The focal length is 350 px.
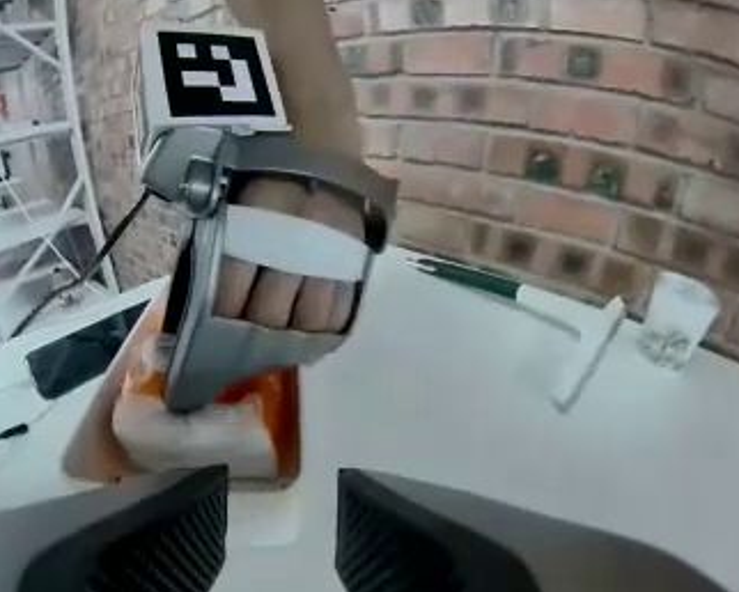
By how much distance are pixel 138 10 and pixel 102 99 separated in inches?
16.28

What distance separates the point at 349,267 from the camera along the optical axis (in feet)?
0.549

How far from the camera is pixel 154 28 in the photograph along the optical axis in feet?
0.376

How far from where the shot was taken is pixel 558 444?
0.759ft

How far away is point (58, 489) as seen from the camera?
146 mm

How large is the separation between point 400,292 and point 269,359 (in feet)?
0.861

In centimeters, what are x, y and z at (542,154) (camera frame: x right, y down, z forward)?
(20.8, -16.3, 39.0)

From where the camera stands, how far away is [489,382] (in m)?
0.284

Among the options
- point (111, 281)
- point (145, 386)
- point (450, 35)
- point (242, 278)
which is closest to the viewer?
point (242, 278)

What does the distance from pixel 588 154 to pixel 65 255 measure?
2.020m

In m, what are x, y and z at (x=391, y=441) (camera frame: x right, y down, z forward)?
(0.017, 0.099, 0.229)

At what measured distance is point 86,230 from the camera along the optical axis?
1.249m

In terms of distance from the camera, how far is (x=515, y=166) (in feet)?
1.353

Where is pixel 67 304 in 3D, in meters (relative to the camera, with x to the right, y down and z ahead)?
(-1.544, 0.033, 1.361)

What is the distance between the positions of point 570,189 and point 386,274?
242 mm

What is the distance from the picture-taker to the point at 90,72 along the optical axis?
2.802 feet

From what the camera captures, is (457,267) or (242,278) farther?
(457,267)

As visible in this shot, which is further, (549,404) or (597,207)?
(597,207)

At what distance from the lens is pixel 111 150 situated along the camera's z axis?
965 millimetres

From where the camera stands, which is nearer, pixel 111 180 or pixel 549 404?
pixel 549 404

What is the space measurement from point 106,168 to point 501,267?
136.8 centimetres

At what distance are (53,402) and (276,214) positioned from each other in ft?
0.830

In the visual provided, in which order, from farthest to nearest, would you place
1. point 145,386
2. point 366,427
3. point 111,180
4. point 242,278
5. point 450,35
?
point 111,180 → point 450,35 → point 366,427 → point 145,386 → point 242,278
